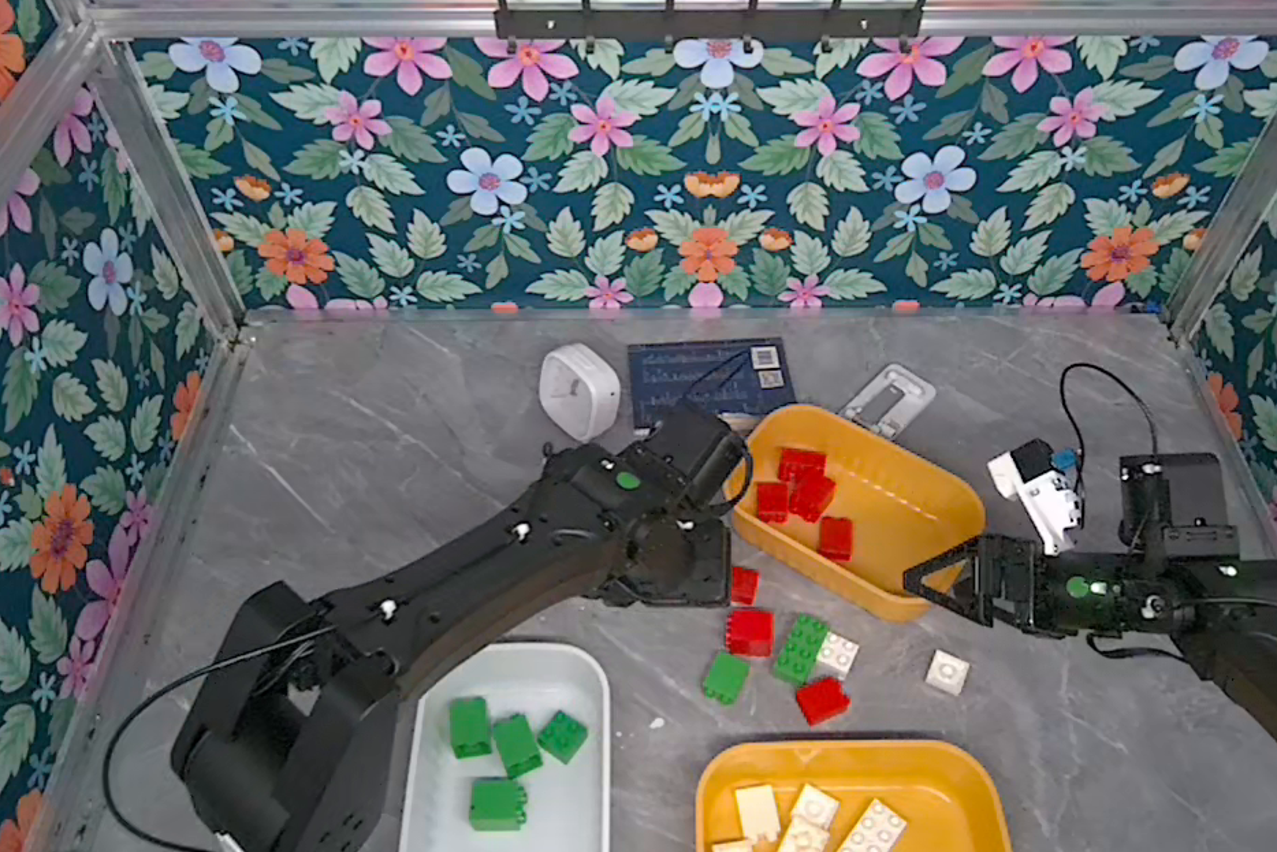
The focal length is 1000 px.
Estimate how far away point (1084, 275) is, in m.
1.222
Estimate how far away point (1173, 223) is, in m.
1.164
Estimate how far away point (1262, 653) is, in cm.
56.0
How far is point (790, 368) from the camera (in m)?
1.166
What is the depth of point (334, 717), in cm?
45.1
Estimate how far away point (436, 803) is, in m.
0.853
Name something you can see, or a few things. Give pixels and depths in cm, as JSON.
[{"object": "small white lego brick", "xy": [760, 814], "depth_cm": 84.0}, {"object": "green lego brick", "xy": [563, 735], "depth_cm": 87.8}, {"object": "red lego brick", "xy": [822, 700], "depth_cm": 91.1}, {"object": "white wide lego brick", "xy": [875, 834], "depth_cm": 82.2}, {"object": "large green lego plate", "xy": [808, 636], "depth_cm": 94.2}, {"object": "green small lego brick", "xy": [725, 677], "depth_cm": 92.8}]
